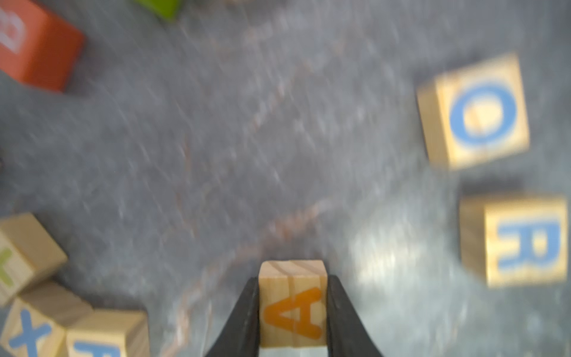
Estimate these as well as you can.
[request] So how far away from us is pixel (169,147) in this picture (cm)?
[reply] Maybe 9.7 cm.
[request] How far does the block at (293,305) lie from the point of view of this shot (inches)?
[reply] Looks like 3.3 in.
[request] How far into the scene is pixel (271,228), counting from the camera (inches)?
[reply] That's 3.9 in.
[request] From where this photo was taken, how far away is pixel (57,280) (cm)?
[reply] It's roughly 10.9 cm from the lens.
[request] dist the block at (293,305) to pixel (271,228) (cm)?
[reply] Around 3.2 cm.
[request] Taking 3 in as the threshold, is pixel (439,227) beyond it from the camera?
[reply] yes
